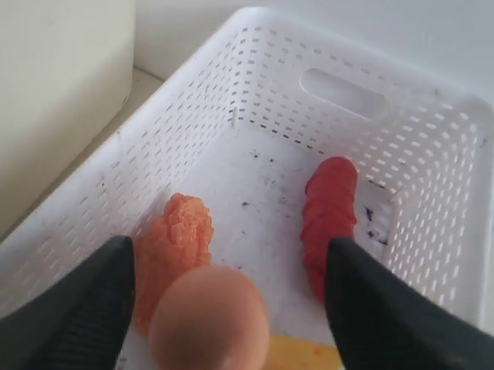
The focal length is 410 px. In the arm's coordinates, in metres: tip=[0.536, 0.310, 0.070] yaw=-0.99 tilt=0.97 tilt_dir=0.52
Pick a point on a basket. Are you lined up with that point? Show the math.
Basket: at (357, 101)
Where the gripper would land if lowered straight down: (206, 339)
Gap right in the image ≈ 0.082 m
Gap up in the image ≈ 0.125 m
Image right, in the arm's axes = (cos(yaw), sin(yaw)) = (cos(-0.99), sin(-0.99)) = (0.549, -0.836)
Image up, in the arm's axes = (-sin(yaw), cos(yaw)) = (0.836, 0.549)
Move = gap right × image right + gap up × image up = 0.082 × (0.549, -0.836) + 0.125 × (0.836, 0.549) = (0.150, 0.000) m
New position = tip + move = (0.536, 0.310) + (0.150, 0.000) = (0.686, 0.310) m
Distance to move = √(0.150² + 0.000²) = 0.150 m
Lined up (within 0.02 m)? 0.150 ≥ 0.02, so no
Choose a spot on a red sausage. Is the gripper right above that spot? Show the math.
Red sausage: at (329, 210)
Where the gripper would land if lowered straight down: (206, 339)
Gap right in the image ≈ 0.065 m
Gap up in the image ≈ 0.065 m
Image right, in the arm's axes = (cos(yaw), sin(yaw)) = (cos(-0.99), sin(-0.99)) = (0.549, -0.836)
Image up, in the arm's axes = (-sin(yaw), cos(yaw)) = (0.836, 0.549)
Move = gap right × image right + gap up × image up = 0.065 × (0.549, -0.836) + 0.065 × (0.836, 0.549) = (0.090, -0.019) m
New position = tip + move = (0.536, 0.310) + (0.090, -0.019) = (0.626, 0.291) m
Distance to move = √(0.090² + (-0.019)²) = 0.092 m
Lined up (within 0.02 m)? 0.092 ≥ 0.02, so no
